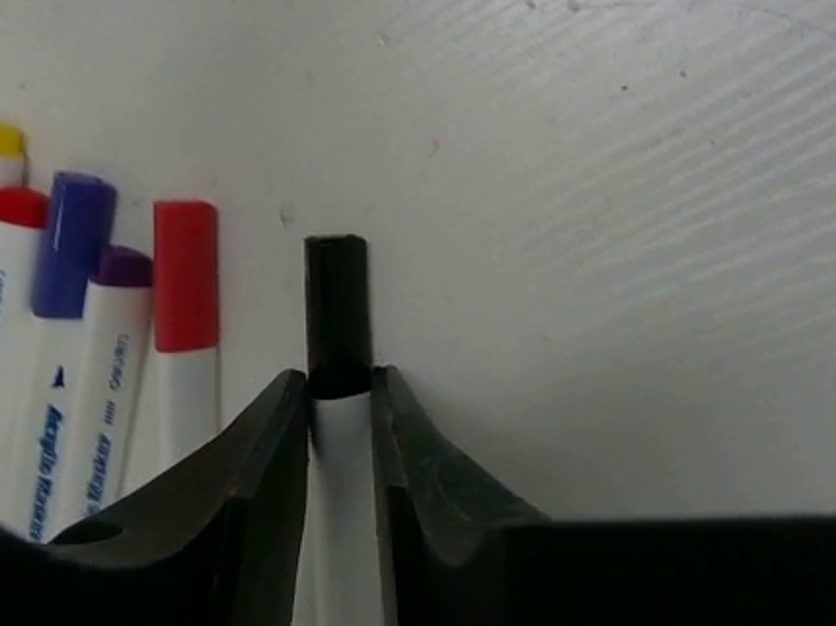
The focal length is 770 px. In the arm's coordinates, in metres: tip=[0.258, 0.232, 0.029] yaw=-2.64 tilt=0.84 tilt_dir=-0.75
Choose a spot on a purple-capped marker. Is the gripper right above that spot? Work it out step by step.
Purple-capped marker: at (119, 293)
Spot straight below the gripper: (341, 384)
Offset right in the picture ≈ -0.046 m
Offset up in the picture ≈ 0.017 m
Picture right, in the arm's axes = (cos(yaw), sin(yaw)) = (cos(-2.64), sin(-2.64)) = (-0.877, -0.481)
Picture up, in the arm's axes = (-sin(yaw), cos(yaw)) = (0.481, -0.877)
Move = offset right * picture right + offset up * picture up = -0.046 * (-0.877, -0.481) + 0.017 * (0.481, -0.877) = (0.049, 0.007) m
New position = tip + move = (0.258, 0.232) + (0.049, 0.007) = (0.307, 0.239) m
Length of the move = sqrt(0.049^2 + 0.007^2) = 0.049 m
Lined up (within 0.02 m)? 0.049 >= 0.02, so no
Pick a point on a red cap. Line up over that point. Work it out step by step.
Red cap: at (184, 283)
Spot straight below the gripper: (341, 384)
Offset right in the picture ≈ -0.031 m
Offset up in the picture ≈ 0.020 m
Picture right, in the arm's axes = (cos(yaw), sin(yaw)) = (cos(-2.64), sin(-2.64)) = (-0.877, -0.481)
Picture up, in the arm's axes = (-sin(yaw), cos(yaw)) = (0.481, -0.877)
Move = offset right * picture right + offset up * picture up = -0.031 * (-0.877, -0.481) + 0.020 * (0.481, -0.877) = (0.037, -0.003) m
New position = tip + move = (0.258, 0.232) + (0.037, -0.003) = (0.295, 0.229) m
Length of the move = sqrt(0.037^2 + (-0.003)^2) = 0.037 m
Lined up before the move (within 0.02 m)? 0.037 >= 0.02, so no
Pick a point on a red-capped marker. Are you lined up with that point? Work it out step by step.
Red-capped marker: at (184, 225)
Spot straight below the gripper: (341, 384)
Offset right in the picture ≈ -0.031 m
Offset up in the picture ≈ 0.031 m
Picture right, in the arm's axes = (cos(yaw), sin(yaw)) = (cos(-2.64), sin(-2.64)) = (-0.877, -0.481)
Picture up, in the arm's axes = (-sin(yaw), cos(yaw)) = (0.481, -0.877)
Move = offset right * picture right + offset up * picture up = -0.031 * (-0.877, -0.481) + 0.031 * (0.481, -0.877) = (0.042, -0.012) m
New position = tip + move = (0.258, 0.232) + (0.042, -0.012) = (0.300, 0.220) m
Length of the move = sqrt(0.042^2 + (-0.012)^2) = 0.044 m
Lined up (within 0.02 m)? 0.044 >= 0.02, so no
